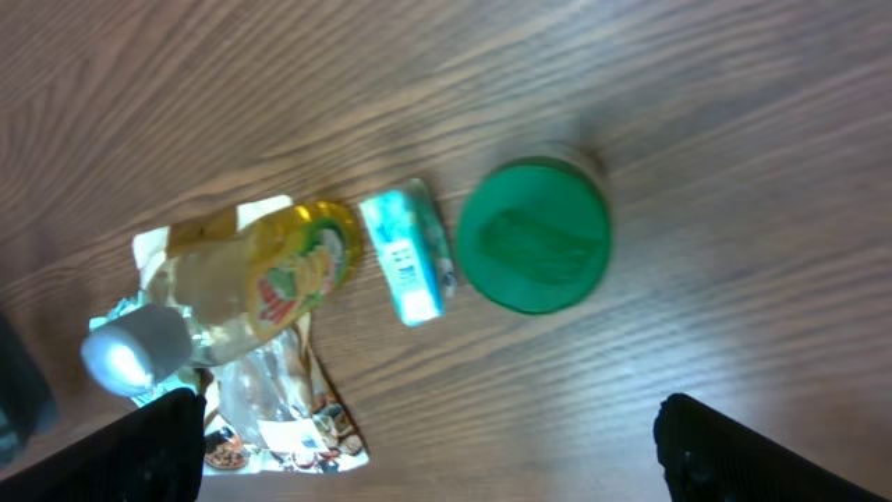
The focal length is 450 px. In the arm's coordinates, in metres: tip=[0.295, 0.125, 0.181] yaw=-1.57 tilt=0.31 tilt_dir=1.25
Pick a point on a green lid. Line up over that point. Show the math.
Green lid: pixel (534, 225)
Spot straight below the gripper: (516, 253)
Offset right in the image ≈ 0.007 m
Offset up in the image ≈ 0.012 m
Image right, in the arm's axes = (cos(yaw), sin(yaw)) = (cos(-1.57), sin(-1.57)) = (0.001, -1.000)
Image up, in the arm's axes = (-sin(yaw), cos(yaw)) = (1.000, 0.001)
Move = offset right × image right + offset up × image up = 0.007 × (0.001, -1.000) + 0.012 × (1.000, 0.001) = (0.012, -0.007) m
Target = tip + move = (0.295, 0.125) + (0.012, -0.007) = (0.307, 0.118) m
Length of the move = √(0.012² + (-0.007)²) = 0.014 m
Already lined up (within 0.02 m)? 0.014 < 0.02, so yes
